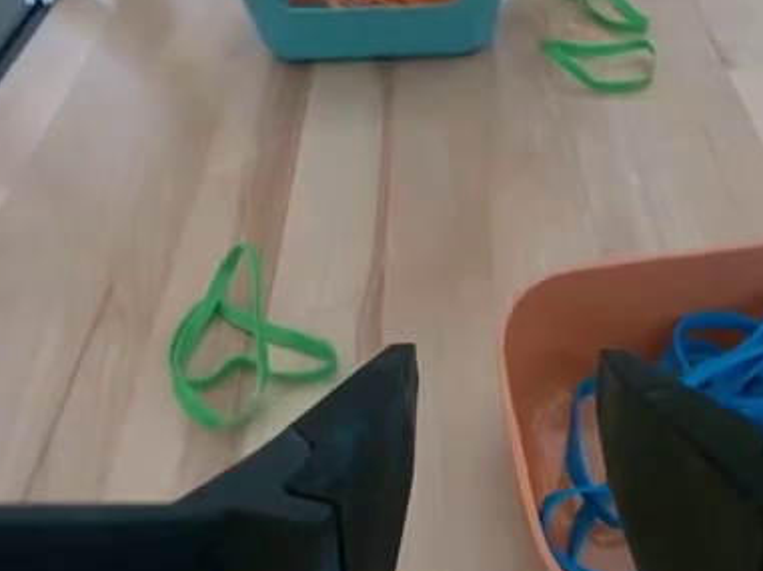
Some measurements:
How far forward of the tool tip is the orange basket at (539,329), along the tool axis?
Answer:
9.2 centimeters
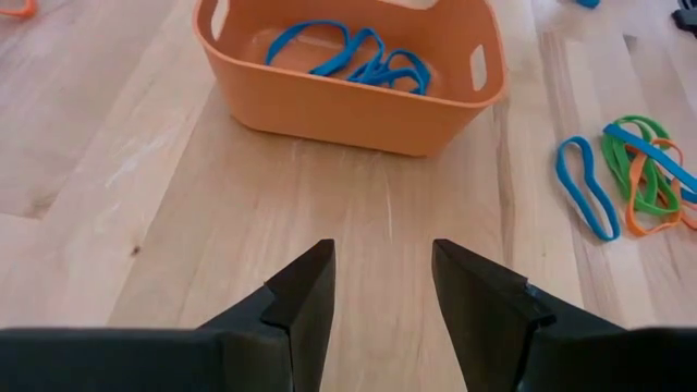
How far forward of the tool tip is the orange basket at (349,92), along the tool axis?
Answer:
7.0 centimeters
